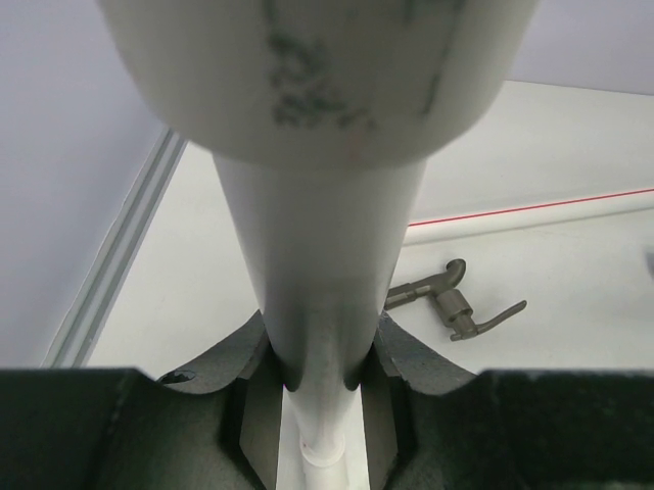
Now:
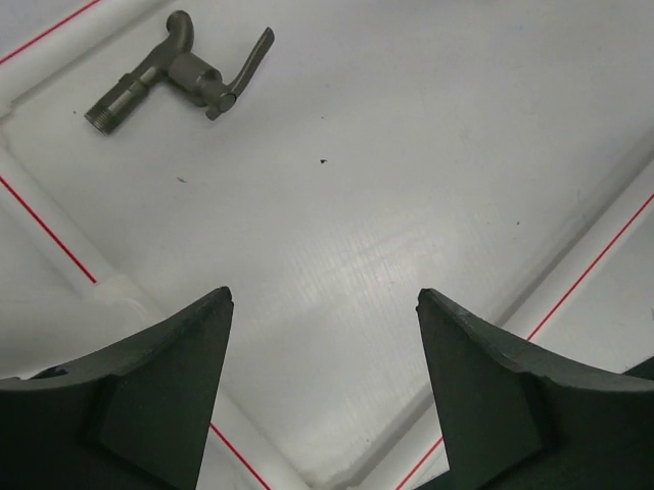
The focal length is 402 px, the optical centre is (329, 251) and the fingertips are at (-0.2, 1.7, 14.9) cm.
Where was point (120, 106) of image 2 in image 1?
[394, 300]
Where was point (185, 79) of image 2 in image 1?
[448, 306]
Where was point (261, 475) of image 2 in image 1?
out of view
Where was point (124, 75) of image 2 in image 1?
[406, 283]
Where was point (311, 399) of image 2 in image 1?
out of view
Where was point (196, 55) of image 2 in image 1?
[461, 293]
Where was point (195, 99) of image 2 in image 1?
[446, 320]
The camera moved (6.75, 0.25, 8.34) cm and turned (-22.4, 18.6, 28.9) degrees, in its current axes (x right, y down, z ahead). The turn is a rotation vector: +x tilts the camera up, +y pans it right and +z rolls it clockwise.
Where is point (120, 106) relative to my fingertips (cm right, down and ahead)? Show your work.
Match in image 1: (394, 300)
Lens distortion: small
Without the rotation = (394, 300) rotated by (22.4, -18.6, -28.9) degrees = (242, 140)
Disparity in x = 242 − 120 = 122 px
Pixels from centre = 242 − 329 = -87 px
Depth = (focal length × move right − pixels from centre × move ahead) ÷ disparity = (402 × 6.75 − (-87) × 8.34) ÷ 122 = (2713.5 − (-725.58)) ÷ 122 = 3439.08 ÷ 122 = 28.2 cm
Right of the camera ≈ -14.9 cm
Down from the camera ≈ -10.3 cm
Offset = (right, down, depth) − fingertips = (-14.9, -10.3, 28.2) − (-0.2, 1.7, 14.9) = (-14.7, -12.0, 13.3) cm
Between the fingers? no
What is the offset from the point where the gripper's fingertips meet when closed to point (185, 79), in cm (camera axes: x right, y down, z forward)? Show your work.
Match in image 1: (448, 306)
Lens distortion: small
Without the rotation = (448, 306) rotated by (22.4, -18.6, -28.9) degrees = (292, 120)
Disparity in x = 292 − 185 = 107 px
Pixels from centre = 292 − 329 = -37 px
Depth = (focal length × move right − pixels from centre × move ahead) ÷ disparity = (402 × 6.75 − (-37) × 8.34) ÷ 107 = (2713.5 − (-308.58)) ÷ 107 = 3022.08 ÷ 107 = 28.2 cm
Right of the camera ≈ -10.2 cm
Down from the camera ≈ -12.2 cm
Offset = (right, down, depth) − fingertips = (-10.2, -12.2, 28.2) − (-0.2, 1.7, 14.9) = (-10.0, -13.9, 13.3) cm
Between the fingers? no
